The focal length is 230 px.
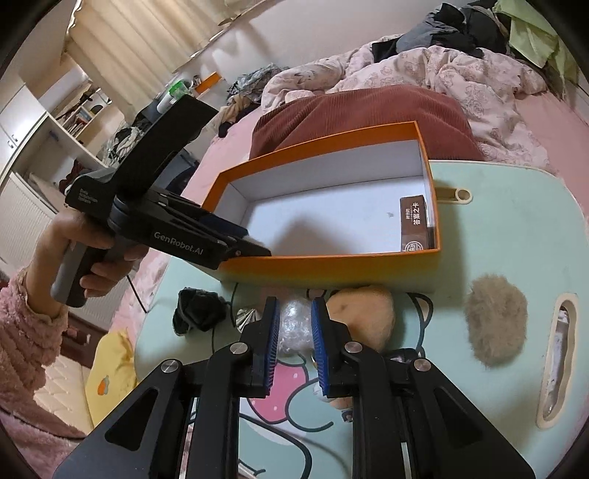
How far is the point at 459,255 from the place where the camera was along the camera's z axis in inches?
5.64

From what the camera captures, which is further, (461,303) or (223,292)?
(223,292)

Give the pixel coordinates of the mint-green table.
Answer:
[497, 221]

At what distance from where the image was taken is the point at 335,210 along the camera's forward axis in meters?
0.230

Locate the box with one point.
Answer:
(331,262)

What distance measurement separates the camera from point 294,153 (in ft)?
0.729

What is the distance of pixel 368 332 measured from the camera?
130 millimetres

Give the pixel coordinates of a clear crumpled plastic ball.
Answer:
(293, 328)

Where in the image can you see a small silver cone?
[245,317]

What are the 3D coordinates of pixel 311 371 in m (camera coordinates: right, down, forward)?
(0.016, 0.098, 0.168)

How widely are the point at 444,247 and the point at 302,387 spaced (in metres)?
0.163

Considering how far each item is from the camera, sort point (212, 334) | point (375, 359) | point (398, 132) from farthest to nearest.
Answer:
point (212, 334)
point (398, 132)
point (375, 359)

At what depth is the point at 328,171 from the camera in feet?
0.762

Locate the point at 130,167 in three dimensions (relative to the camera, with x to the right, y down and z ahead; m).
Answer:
(-0.125, -0.065, 0.136)

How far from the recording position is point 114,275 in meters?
0.160

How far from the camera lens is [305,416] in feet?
0.487

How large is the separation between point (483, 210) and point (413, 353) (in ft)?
0.436

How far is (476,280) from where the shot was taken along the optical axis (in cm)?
12.7

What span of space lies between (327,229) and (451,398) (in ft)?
0.627

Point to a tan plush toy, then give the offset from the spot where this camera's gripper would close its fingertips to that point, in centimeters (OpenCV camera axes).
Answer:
[364, 313], offset (4.6, 0.3, 0.8)

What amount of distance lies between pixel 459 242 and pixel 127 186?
26.9 centimetres

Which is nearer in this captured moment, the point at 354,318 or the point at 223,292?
the point at 354,318
